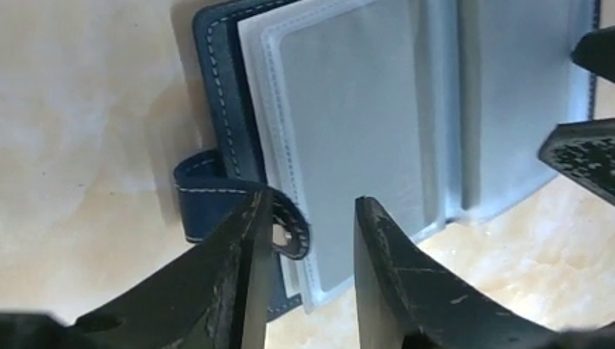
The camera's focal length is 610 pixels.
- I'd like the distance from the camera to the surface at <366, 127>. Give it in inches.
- 7.2 in
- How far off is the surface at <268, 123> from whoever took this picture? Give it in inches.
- 6.5 in
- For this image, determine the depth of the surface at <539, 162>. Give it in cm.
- 23.4 cm
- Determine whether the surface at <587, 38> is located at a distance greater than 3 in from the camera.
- yes
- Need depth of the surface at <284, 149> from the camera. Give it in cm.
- 17.1 cm
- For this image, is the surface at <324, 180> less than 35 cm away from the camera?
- yes
